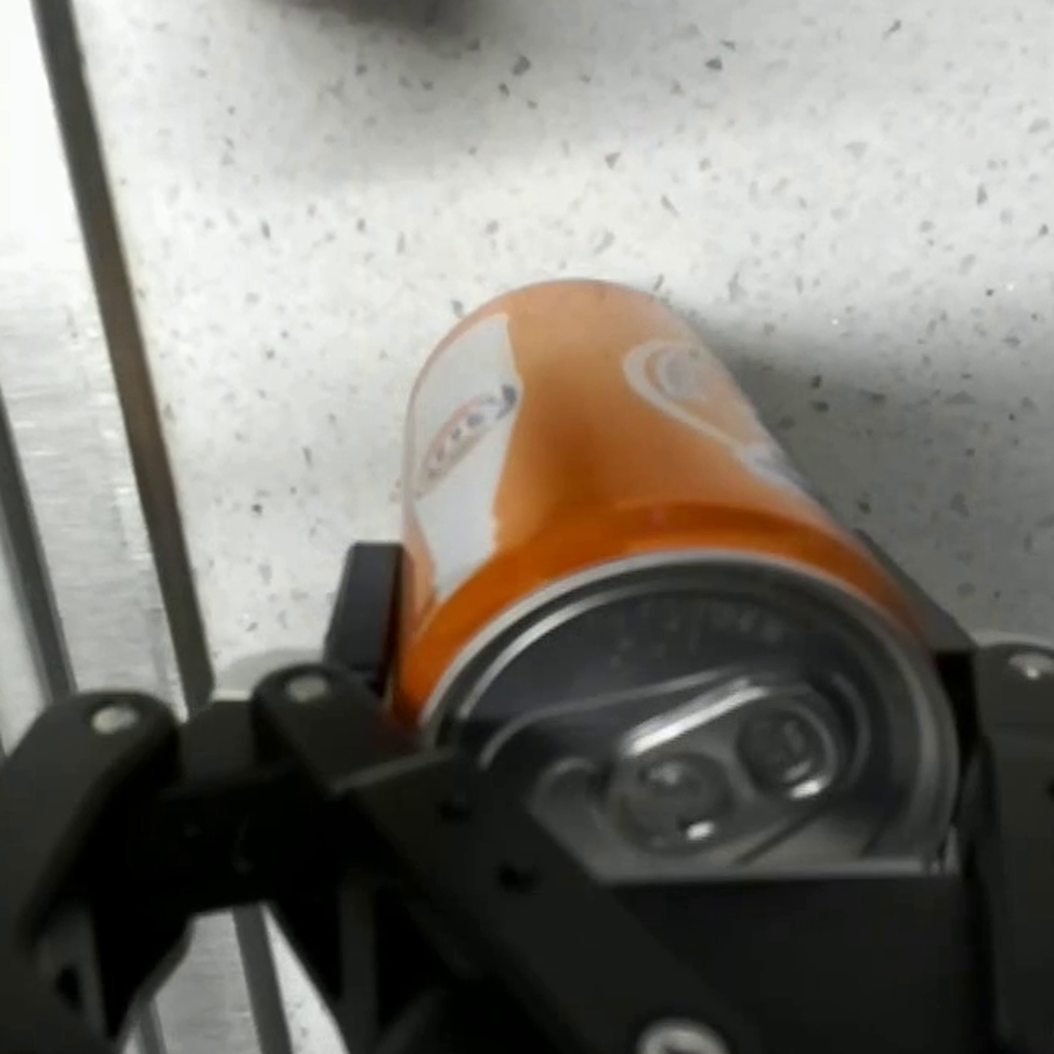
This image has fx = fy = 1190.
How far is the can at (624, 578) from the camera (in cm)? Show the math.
Real span ≈ 5.3 cm
Edges: (403, 585), (886, 571)
Span in pixels = √((886 - 403)² + (585 - 571)²) = 483 px
Depth = focal length · real span / span in pixels = 1190 · 5.3 / 483 = 13.1 cm
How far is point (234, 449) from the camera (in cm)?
22.5
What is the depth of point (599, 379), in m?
0.158
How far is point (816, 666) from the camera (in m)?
0.124
